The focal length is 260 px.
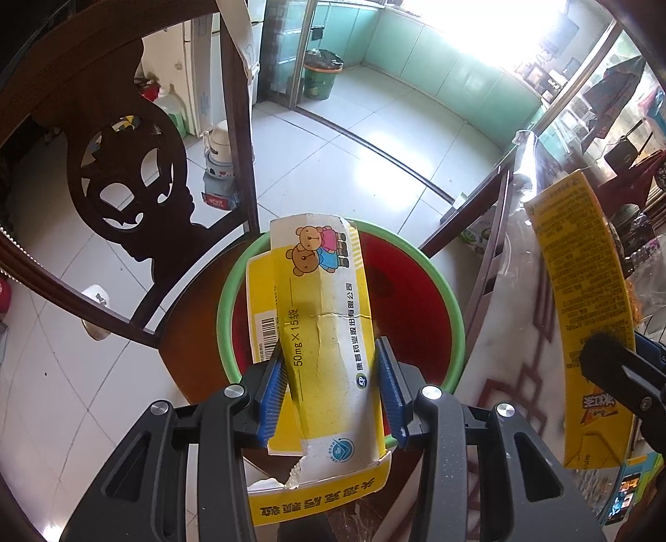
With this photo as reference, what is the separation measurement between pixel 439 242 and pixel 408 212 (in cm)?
34.3

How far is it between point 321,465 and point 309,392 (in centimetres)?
3.4

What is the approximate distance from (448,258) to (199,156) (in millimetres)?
1359

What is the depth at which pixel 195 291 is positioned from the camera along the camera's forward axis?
449 mm

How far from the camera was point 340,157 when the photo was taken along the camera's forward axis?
1254 mm

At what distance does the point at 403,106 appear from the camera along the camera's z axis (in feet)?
5.511

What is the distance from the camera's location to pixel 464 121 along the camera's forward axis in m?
1.891

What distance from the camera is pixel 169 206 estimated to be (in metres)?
0.303

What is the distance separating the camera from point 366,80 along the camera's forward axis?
176.5 centimetres

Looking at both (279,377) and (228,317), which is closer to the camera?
(279,377)

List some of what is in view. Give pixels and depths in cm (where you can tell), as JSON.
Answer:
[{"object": "dark wooden chair", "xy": [120, 174]}, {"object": "torn yellow-and-white medicine box", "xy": [322, 317], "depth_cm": 10.3}]

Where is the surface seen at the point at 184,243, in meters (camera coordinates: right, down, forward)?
(-0.248, -0.062, 0.371)

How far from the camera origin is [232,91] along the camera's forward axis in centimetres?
25.5

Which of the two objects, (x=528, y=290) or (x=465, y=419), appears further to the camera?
(x=528, y=290)

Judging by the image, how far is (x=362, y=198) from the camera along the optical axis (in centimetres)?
117.2

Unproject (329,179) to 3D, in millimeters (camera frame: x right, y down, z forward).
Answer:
(-22, -487, 1174)

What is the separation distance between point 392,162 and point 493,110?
1.505 meters

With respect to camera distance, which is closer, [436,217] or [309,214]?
[309,214]
